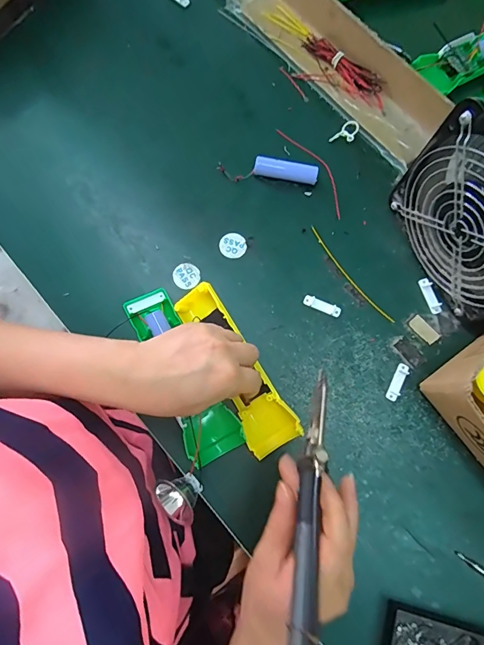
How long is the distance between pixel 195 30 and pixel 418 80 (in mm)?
267

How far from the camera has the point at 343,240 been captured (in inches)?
15.90

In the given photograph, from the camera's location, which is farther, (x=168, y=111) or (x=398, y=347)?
(x=168, y=111)

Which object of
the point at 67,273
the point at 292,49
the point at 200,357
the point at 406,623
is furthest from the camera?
the point at 292,49

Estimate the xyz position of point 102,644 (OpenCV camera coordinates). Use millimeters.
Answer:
(-69, 159, 190)

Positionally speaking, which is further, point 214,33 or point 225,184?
point 214,33

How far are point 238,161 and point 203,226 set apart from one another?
0.08 meters

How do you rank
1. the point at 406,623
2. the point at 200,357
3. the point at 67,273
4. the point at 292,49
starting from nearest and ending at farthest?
the point at 200,357
the point at 406,623
the point at 67,273
the point at 292,49

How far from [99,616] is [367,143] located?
46.9 centimetres

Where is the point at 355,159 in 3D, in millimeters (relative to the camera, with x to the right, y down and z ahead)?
(125, -179, 422)

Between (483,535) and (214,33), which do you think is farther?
(214,33)

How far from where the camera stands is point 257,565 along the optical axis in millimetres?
265

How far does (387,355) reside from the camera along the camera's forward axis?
37.7 centimetres

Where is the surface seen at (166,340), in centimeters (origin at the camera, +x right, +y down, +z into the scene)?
(-5.8, 1.4, 29.5)

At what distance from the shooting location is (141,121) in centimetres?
42.3

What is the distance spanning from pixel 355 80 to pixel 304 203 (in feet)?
0.52

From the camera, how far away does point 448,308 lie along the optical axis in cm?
38.5

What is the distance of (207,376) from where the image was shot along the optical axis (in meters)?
0.28

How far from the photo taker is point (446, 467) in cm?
35.5

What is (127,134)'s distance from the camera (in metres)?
0.42

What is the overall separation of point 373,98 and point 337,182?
0.371 ft

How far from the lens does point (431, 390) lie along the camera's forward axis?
1.123 ft

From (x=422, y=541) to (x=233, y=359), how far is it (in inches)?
9.54
